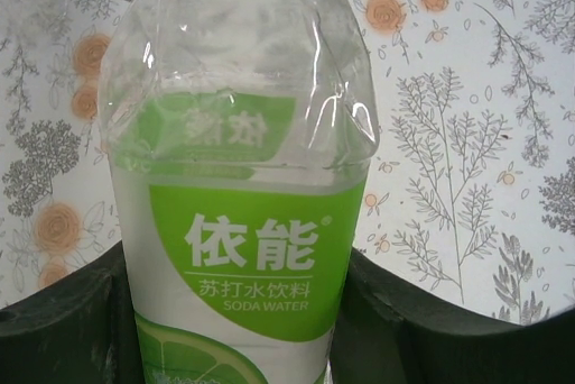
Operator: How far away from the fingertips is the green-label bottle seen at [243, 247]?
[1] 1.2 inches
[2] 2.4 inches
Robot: [2]
